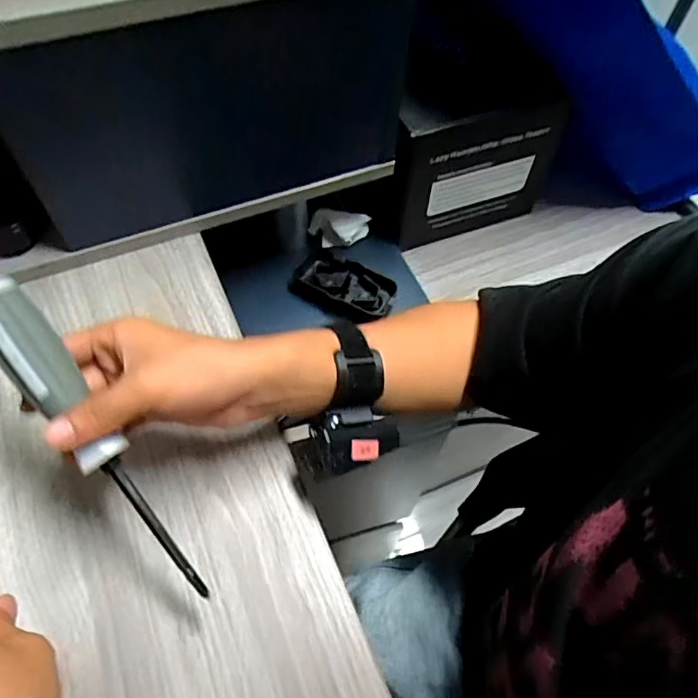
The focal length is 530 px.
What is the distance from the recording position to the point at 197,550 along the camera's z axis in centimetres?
34.6

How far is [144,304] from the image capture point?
446mm

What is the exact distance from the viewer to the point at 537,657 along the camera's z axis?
0.936 ft

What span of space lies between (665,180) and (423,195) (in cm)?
31.0

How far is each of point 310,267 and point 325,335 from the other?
0.244 m

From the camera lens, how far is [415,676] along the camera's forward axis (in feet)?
1.458

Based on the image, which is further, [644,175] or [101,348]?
[644,175]

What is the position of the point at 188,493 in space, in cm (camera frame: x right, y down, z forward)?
(-11.1, 10.0, 36.8)

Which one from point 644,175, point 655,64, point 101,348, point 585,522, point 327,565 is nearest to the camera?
point 585,522

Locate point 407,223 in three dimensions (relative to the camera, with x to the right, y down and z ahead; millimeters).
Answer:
(67, -144, 612)

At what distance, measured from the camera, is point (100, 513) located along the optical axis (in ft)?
1.178

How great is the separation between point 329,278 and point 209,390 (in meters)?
0.308

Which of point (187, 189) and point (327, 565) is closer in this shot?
point (327, 565)

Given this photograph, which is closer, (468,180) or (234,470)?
(234,470)

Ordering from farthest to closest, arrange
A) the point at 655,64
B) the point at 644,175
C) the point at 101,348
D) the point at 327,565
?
the point at 644,175, the point at 655,64, the point at 327,565, the point at 101,348

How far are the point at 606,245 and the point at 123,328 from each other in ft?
1.838

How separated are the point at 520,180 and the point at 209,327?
39.6 centimetres

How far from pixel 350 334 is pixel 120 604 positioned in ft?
0.729

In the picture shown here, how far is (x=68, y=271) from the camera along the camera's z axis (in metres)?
0.467

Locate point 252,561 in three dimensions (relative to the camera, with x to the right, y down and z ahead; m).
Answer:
(-0.063, 0.137, 0.346)

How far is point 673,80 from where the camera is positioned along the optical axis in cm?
53.2

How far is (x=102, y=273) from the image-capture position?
463mm

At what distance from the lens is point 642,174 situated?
0.639m
